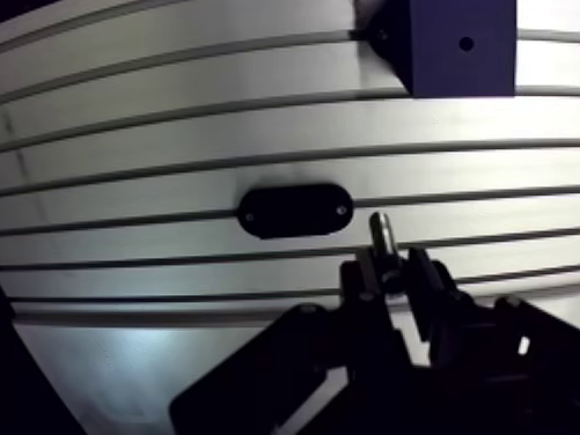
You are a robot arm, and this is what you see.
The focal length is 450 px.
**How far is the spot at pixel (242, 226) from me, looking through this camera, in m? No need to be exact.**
Close to 0.41 meters.

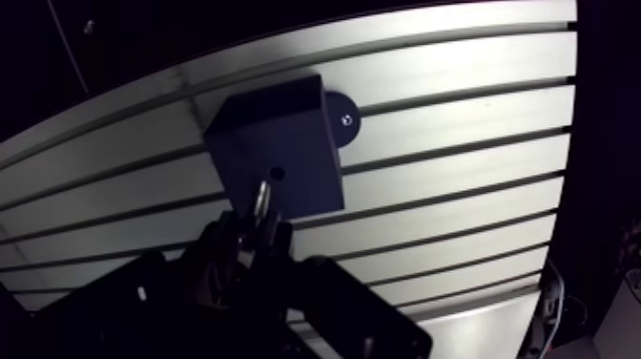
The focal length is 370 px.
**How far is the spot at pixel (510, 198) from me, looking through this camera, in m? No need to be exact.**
Close to 0.33 meters.

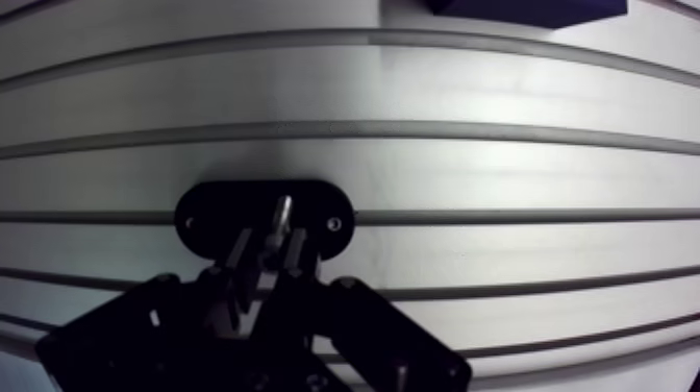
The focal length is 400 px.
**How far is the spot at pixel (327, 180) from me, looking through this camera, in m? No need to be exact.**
Close to 0.22 meters.

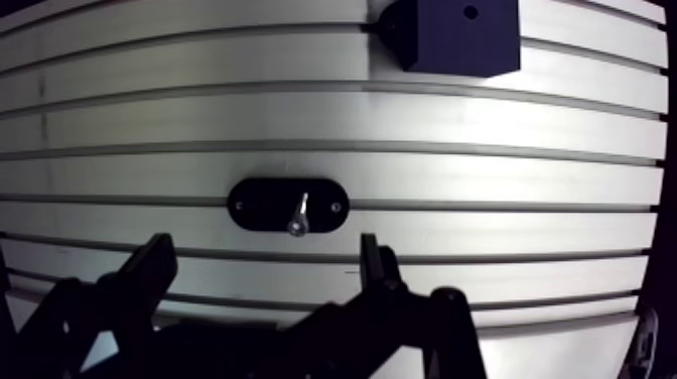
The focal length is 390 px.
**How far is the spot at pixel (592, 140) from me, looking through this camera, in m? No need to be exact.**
Close to 0.31 meters.

